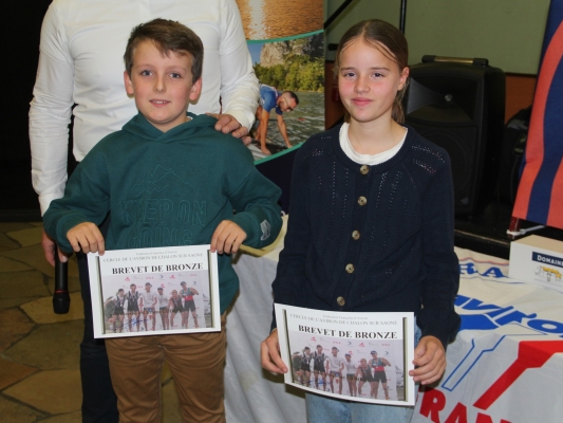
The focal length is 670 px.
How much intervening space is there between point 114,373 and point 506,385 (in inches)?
35.4

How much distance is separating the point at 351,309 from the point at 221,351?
420mm

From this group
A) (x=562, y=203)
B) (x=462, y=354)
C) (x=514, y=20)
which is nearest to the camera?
(x=462, y=354)

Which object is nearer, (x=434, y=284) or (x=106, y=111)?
(x=434, y=284)

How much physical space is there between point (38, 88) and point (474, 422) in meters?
1.34

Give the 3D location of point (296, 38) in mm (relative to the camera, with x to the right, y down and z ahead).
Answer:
(57, -670, 2607)

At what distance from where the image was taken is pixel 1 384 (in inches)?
106

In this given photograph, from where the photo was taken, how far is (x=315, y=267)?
4.52ft

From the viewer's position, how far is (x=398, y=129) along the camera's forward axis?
1.34 m

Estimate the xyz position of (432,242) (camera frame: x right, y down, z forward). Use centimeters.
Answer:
(29, 6, 130)

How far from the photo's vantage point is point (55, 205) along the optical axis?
1.53 metres

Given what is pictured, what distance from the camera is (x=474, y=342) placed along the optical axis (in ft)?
5.02

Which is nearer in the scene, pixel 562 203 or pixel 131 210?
pixel 131 210

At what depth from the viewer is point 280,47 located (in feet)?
8.55

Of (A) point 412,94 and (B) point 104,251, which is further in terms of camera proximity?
(A) point 412,94

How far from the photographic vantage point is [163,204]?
1.47m

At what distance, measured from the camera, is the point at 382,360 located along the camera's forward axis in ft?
4.10

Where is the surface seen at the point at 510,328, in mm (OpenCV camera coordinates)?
(522, 266, 1540)

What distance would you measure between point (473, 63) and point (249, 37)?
0.89 metres

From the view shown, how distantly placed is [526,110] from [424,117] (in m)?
0.52

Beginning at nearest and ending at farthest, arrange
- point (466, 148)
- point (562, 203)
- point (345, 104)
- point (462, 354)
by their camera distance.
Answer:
point (345, 104) < point (462, 354) < point (562, 203) < point (466, 148)

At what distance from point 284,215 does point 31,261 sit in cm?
228

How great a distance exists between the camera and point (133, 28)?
5.26 ft
